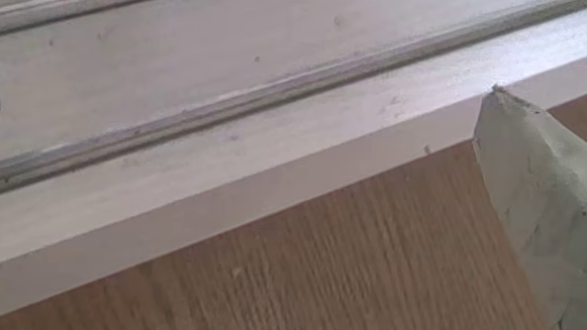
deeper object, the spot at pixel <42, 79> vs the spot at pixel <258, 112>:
The spot at pixel <258, 112>
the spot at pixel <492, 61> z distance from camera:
0.230m
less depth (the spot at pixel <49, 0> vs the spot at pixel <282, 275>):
The spot at pixel <49, 0>
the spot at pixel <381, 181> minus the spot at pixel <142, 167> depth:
0.112m
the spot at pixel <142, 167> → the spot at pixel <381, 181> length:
0.137m
